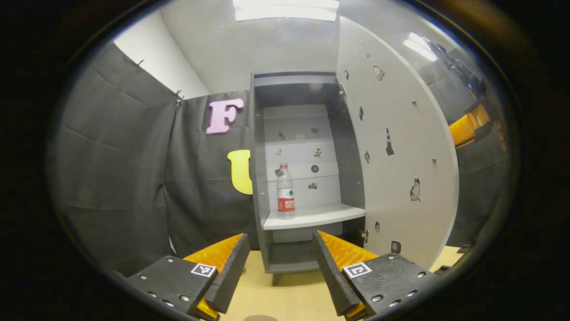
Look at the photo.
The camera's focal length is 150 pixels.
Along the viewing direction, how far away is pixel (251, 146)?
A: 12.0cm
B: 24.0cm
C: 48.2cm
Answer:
C: 48.2cm
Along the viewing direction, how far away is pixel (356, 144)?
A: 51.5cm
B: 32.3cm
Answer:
A: 51.5cm
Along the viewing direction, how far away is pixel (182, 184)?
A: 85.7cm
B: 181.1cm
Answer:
A: 85.7cm
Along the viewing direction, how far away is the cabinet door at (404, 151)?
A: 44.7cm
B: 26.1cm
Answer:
B: 26.1cm
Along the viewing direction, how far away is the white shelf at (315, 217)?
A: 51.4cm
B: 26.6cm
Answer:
A: 51.4cm
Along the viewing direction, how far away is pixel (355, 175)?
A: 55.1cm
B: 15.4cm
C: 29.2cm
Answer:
A: 55.1cm
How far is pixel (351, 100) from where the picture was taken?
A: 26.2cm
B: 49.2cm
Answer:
B: 49.2cm
